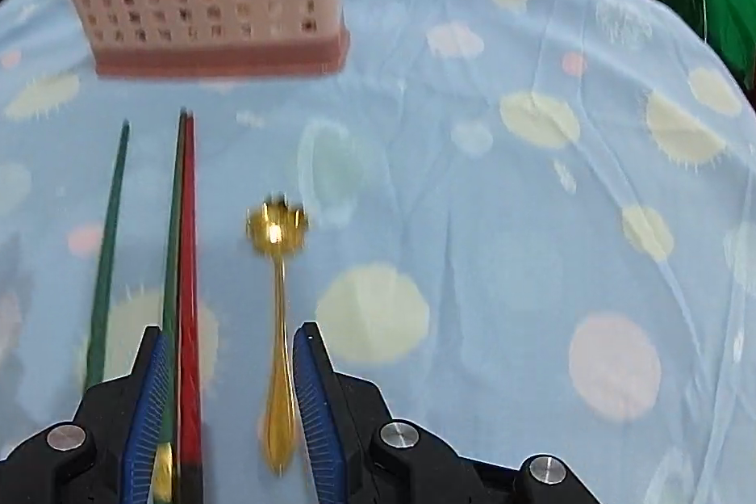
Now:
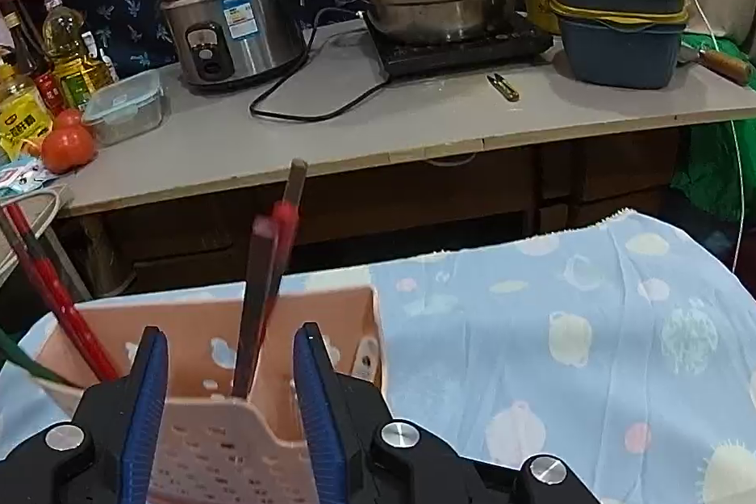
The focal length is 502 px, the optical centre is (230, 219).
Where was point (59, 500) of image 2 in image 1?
on the gripper
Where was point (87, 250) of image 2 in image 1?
out of view
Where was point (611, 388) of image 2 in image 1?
[548, 30]
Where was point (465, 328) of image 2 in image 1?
out of view
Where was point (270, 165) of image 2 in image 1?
out of view
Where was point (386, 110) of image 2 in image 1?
out of view
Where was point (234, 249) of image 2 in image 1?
out of view
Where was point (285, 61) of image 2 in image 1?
out of view
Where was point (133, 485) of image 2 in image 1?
on the gripper
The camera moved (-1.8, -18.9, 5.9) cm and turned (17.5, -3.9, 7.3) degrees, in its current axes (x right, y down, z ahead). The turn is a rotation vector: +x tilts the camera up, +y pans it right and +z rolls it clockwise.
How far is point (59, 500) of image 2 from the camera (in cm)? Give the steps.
Same point in image 1: it moves with the camera, so can't triangulate
Depth ~ 6.5 cm
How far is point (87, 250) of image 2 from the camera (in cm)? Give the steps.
Same point in image 1: out of view, so can't triangulate
Depth ~ 85.8 cm
